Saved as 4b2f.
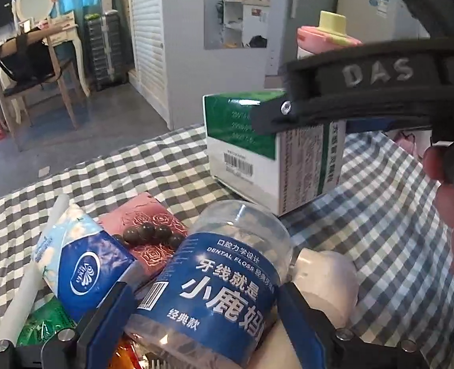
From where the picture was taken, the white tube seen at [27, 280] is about 11.7 cm away.
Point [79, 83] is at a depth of 174.8 cm.
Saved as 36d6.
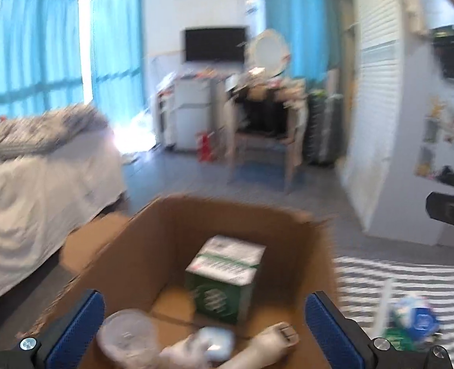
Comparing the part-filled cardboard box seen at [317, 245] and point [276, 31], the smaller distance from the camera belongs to the part-filled cardboard box seen at [317, 245].
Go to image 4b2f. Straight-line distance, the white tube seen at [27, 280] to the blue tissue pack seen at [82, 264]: 6.1 cm.
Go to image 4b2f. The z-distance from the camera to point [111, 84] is 189.9 cm.
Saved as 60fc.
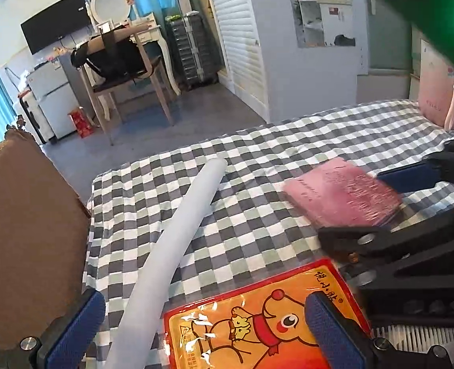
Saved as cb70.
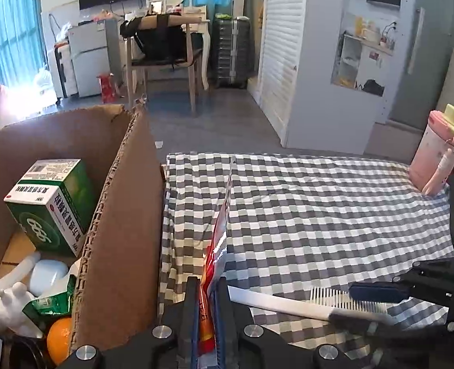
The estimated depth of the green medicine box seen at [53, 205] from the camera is 19.2 cm.
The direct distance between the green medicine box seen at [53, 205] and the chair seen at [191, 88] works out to 146.1 cm.
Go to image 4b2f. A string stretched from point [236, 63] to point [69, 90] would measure 164.3 cm.
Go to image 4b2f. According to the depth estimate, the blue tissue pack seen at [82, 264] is 11.2 cm from the camera.
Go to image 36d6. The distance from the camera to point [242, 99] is 149.8 cm.
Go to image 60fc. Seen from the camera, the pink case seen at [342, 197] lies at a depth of 15.0 cm.
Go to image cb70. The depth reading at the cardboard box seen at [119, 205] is 13.1 cm.
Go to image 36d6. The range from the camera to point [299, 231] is 31.6 cm.
